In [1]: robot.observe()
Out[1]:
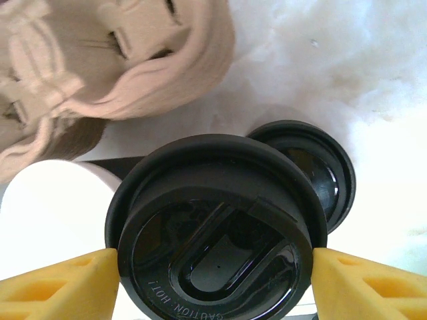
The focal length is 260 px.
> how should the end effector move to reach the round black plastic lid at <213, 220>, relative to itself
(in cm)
Left 0.1 cm, then up 1.8 cm, then forward 0.0 cm.
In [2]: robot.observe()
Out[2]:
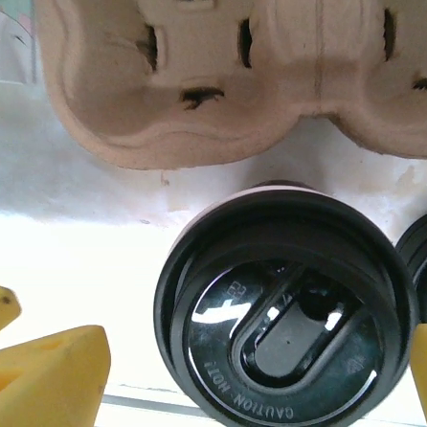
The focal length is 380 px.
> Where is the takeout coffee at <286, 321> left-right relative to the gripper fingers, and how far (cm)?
Right 0.8 cm.
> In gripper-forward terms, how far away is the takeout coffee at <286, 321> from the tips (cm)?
1.8 cm.
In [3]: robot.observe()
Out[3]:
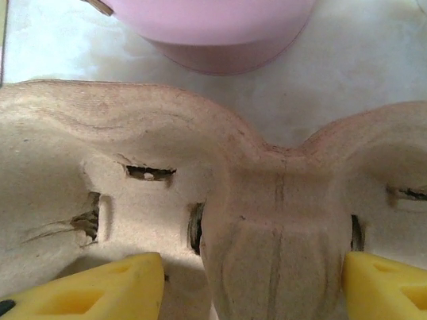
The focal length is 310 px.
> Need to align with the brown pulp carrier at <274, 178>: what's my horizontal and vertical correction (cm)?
Right 0.6 cm, then up 2.6 cm.
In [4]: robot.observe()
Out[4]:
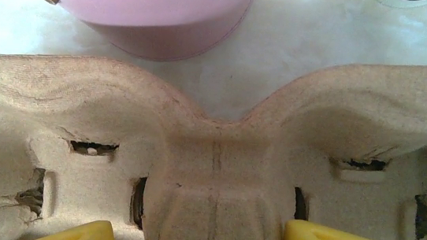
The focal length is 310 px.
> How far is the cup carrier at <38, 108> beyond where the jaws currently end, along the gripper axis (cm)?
1.7 cm.
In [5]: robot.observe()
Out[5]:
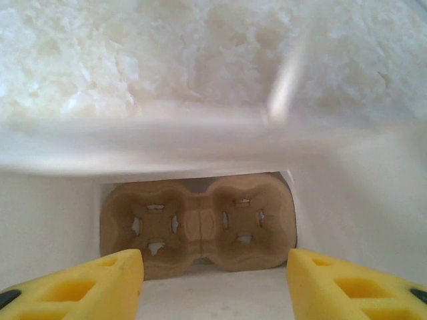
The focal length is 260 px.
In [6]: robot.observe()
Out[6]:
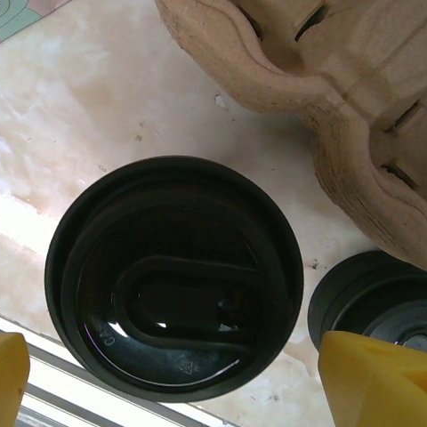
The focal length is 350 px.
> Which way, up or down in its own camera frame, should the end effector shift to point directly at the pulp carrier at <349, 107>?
Up.
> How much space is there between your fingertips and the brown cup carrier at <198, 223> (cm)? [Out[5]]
21.1 cm.
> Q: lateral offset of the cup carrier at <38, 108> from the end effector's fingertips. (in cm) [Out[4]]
Left 4.8 cm.
